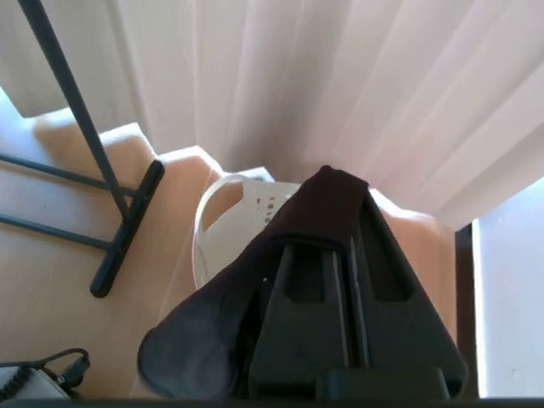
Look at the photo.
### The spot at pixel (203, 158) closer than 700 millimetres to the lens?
no

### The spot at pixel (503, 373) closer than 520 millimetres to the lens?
no

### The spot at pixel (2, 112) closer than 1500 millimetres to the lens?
yes

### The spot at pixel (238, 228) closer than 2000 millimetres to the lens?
yes

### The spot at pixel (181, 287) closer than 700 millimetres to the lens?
no

